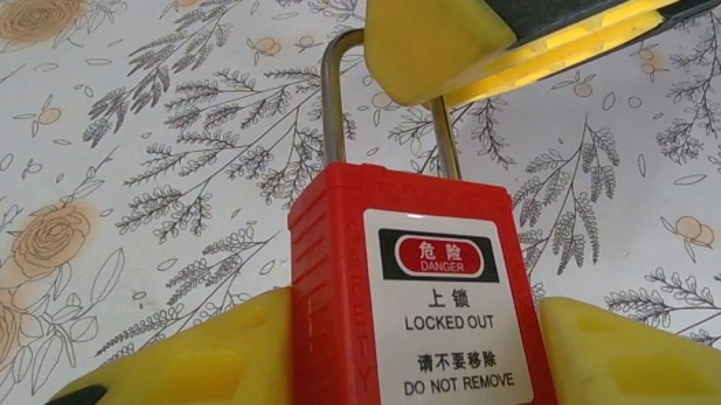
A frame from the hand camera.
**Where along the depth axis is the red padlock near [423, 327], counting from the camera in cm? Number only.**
8.0

